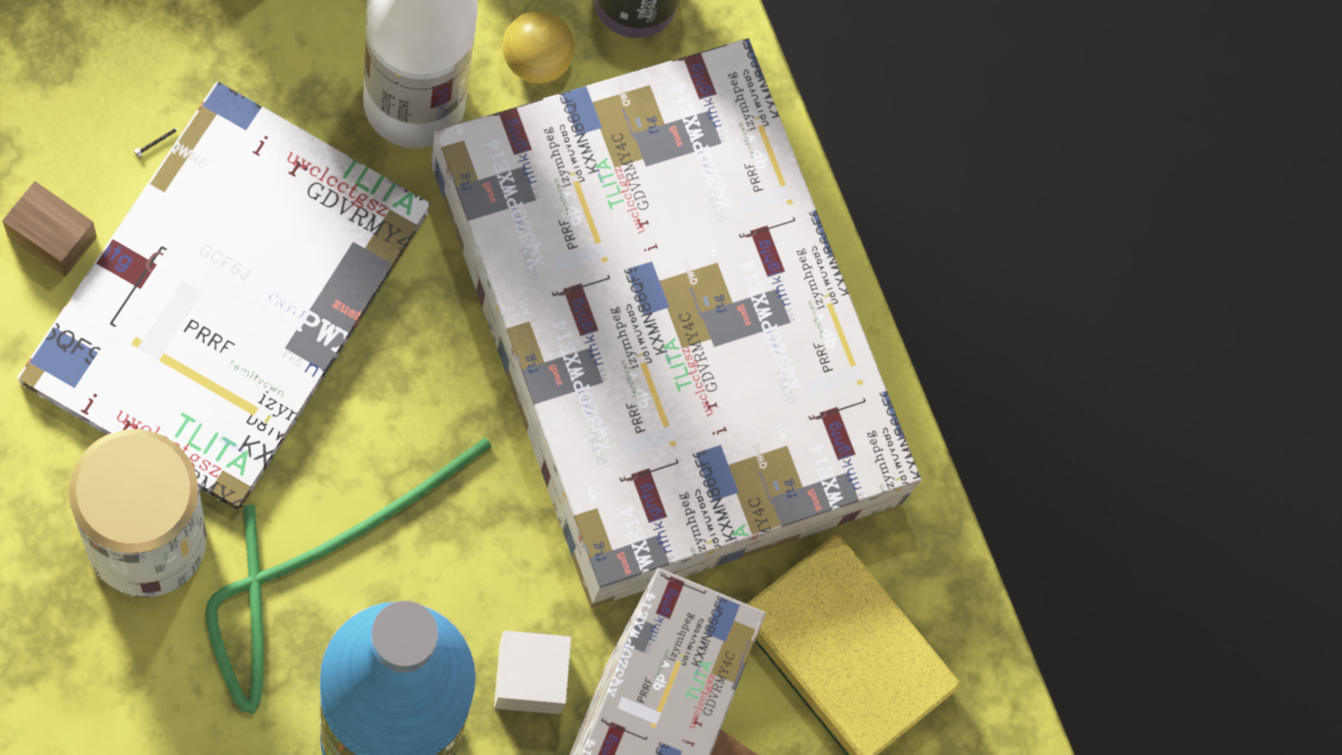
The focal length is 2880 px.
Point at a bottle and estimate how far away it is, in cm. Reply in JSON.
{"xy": [395, 683], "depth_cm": 134.4}
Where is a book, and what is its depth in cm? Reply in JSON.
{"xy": [226, 291], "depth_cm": 163.7}
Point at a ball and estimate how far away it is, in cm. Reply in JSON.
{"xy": [539, 47], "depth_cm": 167.1}
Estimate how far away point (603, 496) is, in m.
1.58
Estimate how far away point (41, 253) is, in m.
1.63
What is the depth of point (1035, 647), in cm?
239.1
